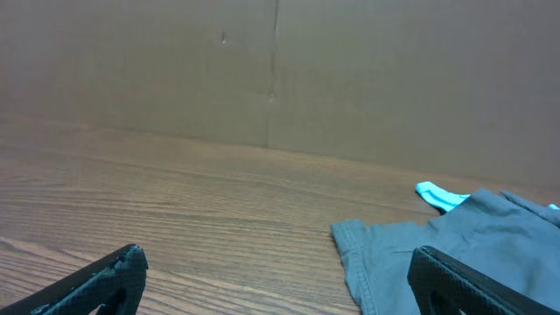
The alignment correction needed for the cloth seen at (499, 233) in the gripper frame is 28.6 cm to the right and 17.1 cm down.
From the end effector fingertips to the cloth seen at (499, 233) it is 40.0 cm.
